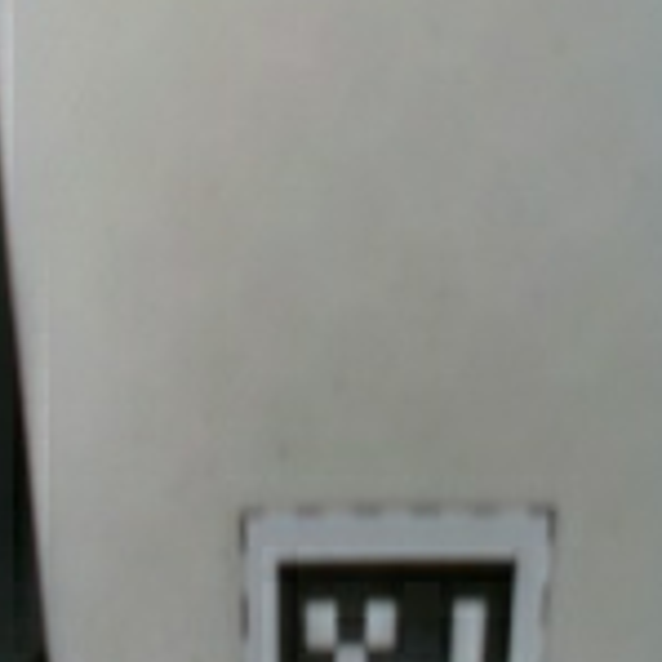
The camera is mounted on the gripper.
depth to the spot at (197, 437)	5.3 centimeters
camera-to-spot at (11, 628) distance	9.4 centimeters
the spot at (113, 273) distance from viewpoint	4.8 centimeters
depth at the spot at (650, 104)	5.0 centimeters
